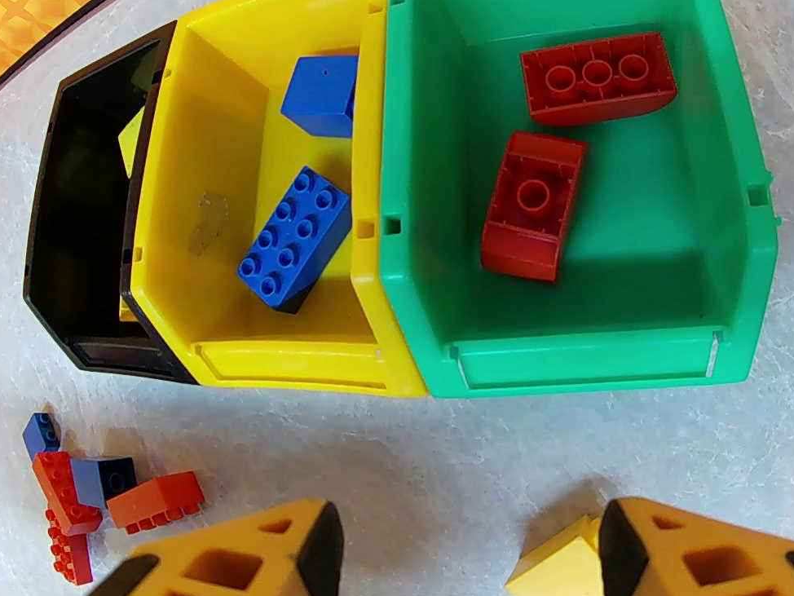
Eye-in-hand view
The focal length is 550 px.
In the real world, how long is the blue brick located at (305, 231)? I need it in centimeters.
The span of the blue brick located at (305, 231) along its longest direction is 6.3 centimeters.
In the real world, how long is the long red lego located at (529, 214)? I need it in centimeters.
The span of the long red lego located at (529, 214) along its longest direction is 5.9 centimeters.
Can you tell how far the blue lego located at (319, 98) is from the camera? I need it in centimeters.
The blue lego located at (319, 98) appears at a camera distance of 24.8 centimeters.
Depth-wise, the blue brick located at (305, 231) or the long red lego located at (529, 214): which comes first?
Between the blue brick located at (305, 231) and the long red lego located at (529, 214), the one that comes first in depth is the long red lego.
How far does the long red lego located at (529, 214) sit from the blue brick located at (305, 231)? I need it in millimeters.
In the real scene, the blue brick located at (305, 231) and the long red lego located at (529, 214) are separated by 105 millimeters, point to point.
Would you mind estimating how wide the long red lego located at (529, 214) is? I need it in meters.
The width of the long red lego located at (529, 214) is 0.032 meters.
